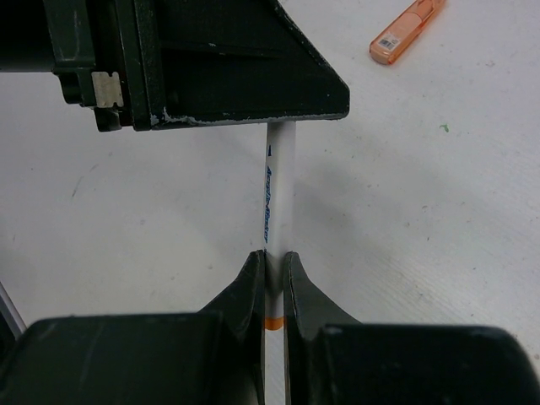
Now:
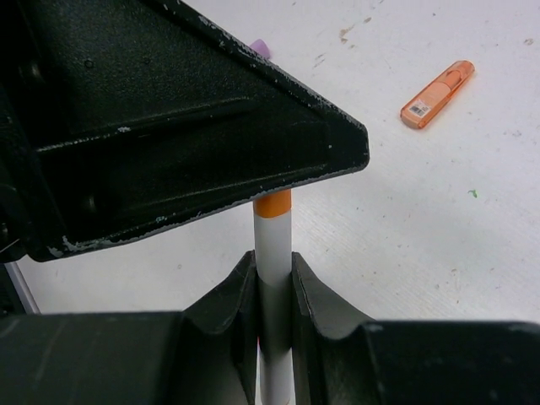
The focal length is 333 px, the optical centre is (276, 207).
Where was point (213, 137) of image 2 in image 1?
moved
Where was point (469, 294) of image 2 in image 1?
[440, 230]
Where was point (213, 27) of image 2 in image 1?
moved
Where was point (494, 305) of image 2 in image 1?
[464, 239]
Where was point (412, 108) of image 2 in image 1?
[381, 41]
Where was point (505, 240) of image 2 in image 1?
[477, 174]
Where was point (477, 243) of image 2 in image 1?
[449, 178]
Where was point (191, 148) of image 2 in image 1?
moved
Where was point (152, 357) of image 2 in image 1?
on the gripper
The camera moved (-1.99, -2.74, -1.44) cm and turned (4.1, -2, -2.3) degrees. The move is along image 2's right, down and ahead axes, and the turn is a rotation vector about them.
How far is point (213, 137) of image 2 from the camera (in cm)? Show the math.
In image 1: it moved, so can't triangulate
Depth ≈ 8.1 cm
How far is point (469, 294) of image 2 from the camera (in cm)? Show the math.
In image 1: (440, 230)
Lens distortion: small
Corrected for the turn = (440, 230) rotated by (-4.1, 2, 2.3) degrees = (455, 262)
Parallax in y = 262 - 294 = -32 px
Pixels from centre = 262 - 207 = 55 px
Depth = (focal length * move down - pixels from centre * move ahead) / parallax = (333 * (-2.74) - 55 * (-1.44)) / (-32) = (-912.42 - (-79.2)) / (-32) = -833.22 / (-32) = 26.0 cm
